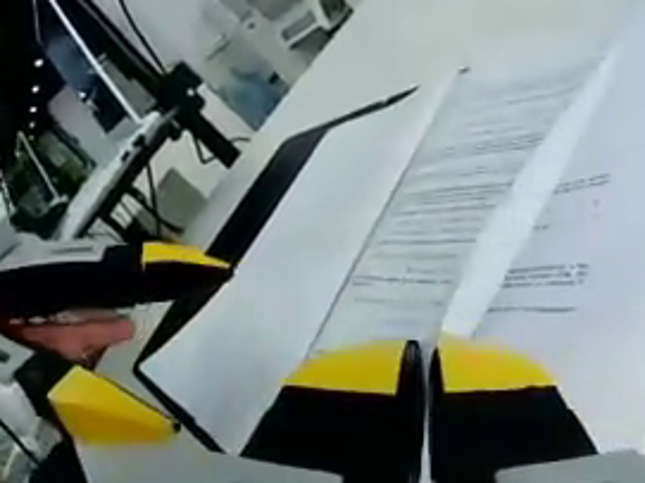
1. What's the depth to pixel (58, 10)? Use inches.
19.6 in
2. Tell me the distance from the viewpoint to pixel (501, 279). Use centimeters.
19.4 cm
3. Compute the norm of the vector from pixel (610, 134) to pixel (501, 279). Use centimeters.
8.2 cm
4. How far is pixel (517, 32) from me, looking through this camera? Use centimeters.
33.6 cm
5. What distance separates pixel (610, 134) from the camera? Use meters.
0.191 m
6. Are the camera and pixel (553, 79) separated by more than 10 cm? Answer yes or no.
Yes
